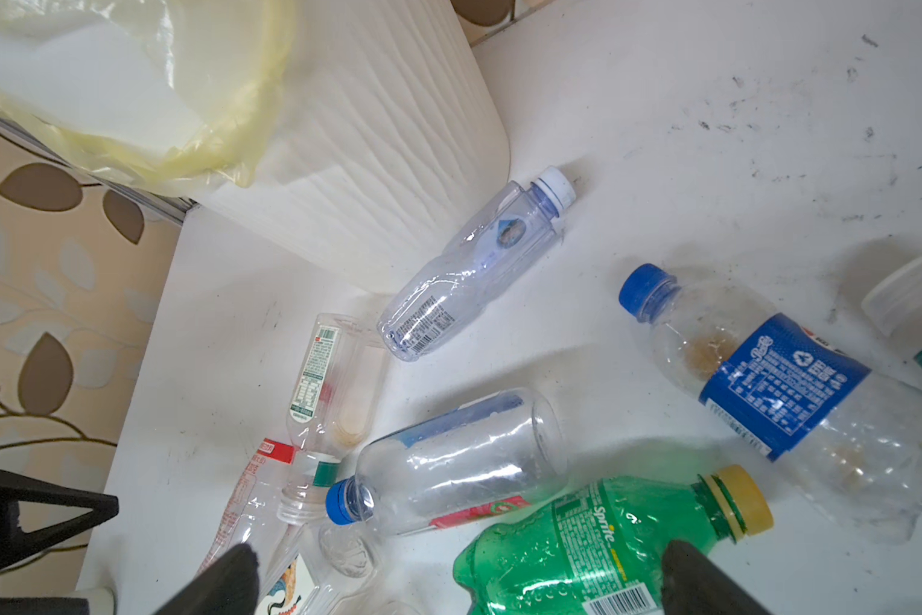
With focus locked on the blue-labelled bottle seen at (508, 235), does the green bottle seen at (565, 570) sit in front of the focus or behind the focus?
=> In front of the focus.
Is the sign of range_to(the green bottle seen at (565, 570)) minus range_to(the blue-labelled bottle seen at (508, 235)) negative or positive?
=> Negative.
